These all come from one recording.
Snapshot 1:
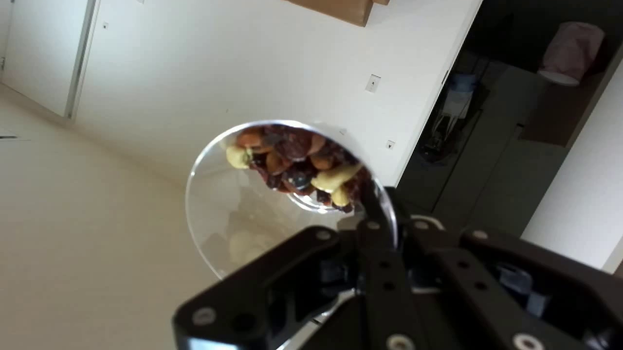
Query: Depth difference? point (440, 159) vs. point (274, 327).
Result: Approximately 322cm
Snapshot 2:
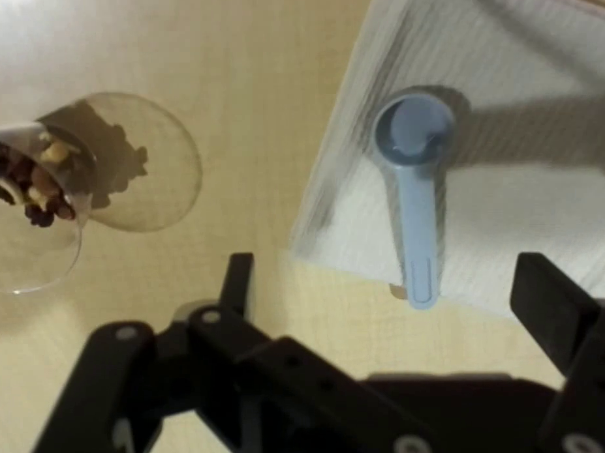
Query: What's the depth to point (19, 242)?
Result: Approximately 31cm
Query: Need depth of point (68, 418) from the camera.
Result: Approximately 8cm
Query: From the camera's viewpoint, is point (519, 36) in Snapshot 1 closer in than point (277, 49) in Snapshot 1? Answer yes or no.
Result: No
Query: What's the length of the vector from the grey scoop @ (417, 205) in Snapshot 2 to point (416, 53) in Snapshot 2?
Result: Approximately 8cm
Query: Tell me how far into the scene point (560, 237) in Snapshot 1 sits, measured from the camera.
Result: Approximately 177cm
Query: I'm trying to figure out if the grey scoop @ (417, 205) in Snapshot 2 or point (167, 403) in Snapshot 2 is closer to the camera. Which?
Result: Point (167, 403) in Snapshot 2
